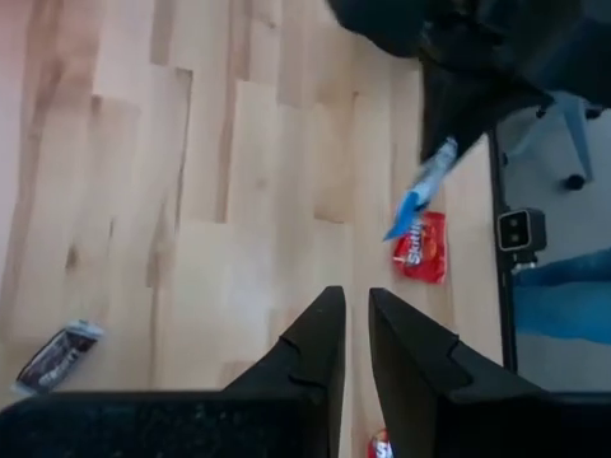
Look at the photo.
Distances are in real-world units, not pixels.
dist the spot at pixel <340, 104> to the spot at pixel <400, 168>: 0.098 m.
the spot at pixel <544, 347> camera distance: 1.462 m.
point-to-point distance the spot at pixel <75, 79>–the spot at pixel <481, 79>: 0.353 m.
